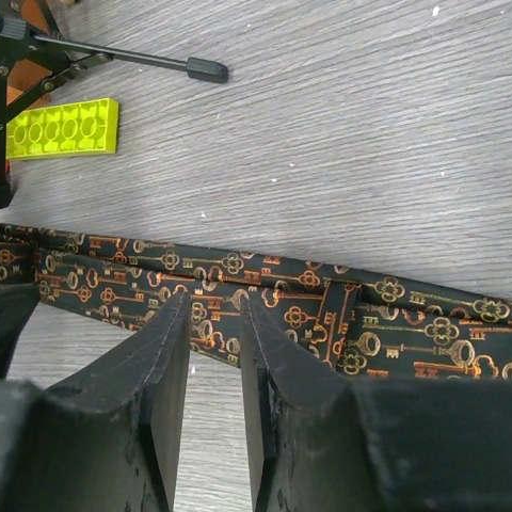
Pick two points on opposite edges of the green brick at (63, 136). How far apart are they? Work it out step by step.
Physical span: about 3.5 cm
Opposite edges: (61, 105), (65, 156)
Span in pixels = sqrt((65 - 61)^2 + (156 - 105)^2) = 51 px
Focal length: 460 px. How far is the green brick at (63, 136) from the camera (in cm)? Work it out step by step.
Depth = focal length * physical span / span in pixels = 460 * 3.5 / 51 = 31.6 cm
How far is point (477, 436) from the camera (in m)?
0.032
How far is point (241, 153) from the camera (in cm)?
24.7
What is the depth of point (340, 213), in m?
0.221
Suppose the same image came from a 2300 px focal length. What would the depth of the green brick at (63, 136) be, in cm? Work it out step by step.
Depth = focal length * physical span / span in pixels = 2300 * 3.5 / 51 = 157.8 cm
